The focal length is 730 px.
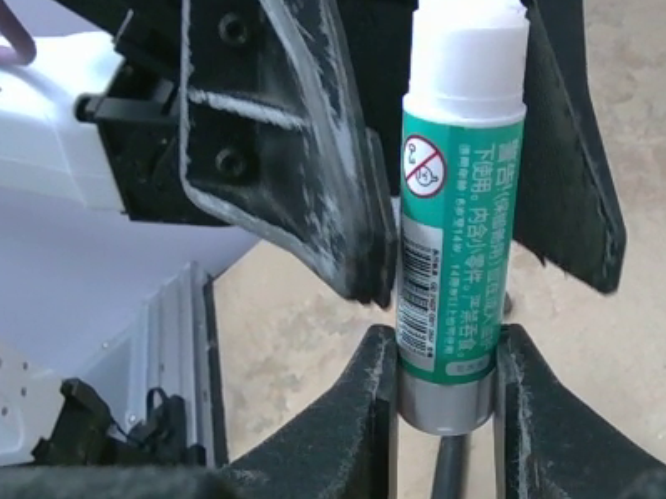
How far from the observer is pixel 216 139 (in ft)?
0.571

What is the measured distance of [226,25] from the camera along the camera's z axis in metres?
0.169

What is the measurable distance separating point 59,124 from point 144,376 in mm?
528

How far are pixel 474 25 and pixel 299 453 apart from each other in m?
0.062

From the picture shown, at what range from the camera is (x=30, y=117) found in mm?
298

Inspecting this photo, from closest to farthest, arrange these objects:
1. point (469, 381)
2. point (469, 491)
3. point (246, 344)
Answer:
point (469, 381)
point (469, 491)
point (246, 344)

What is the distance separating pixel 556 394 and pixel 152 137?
21.7 cm

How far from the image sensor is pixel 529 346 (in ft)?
0.443

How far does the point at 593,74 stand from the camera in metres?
0.581

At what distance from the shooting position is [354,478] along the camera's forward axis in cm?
8.3

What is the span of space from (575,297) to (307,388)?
0.794ft

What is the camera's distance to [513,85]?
0.351 ft

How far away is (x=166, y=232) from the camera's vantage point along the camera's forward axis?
0.845 meters

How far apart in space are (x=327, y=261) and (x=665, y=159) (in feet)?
1.386

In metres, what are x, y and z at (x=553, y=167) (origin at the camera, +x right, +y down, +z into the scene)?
(0.044, -0.016, 0.141)

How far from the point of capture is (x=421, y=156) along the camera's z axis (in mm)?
110

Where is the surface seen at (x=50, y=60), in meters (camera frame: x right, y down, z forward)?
(-0.110, -0.075, 0.310)

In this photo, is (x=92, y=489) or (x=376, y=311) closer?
(x=92, y=489)

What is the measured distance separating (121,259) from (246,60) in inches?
28.32

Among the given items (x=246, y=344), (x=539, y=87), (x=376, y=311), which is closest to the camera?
(x=539, y=87)

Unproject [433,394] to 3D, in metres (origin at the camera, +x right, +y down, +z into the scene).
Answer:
(0.018, 0.026, 0.127)

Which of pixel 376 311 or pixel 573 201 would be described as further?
pixel 376 311

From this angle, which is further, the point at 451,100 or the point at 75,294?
the point at 75,294
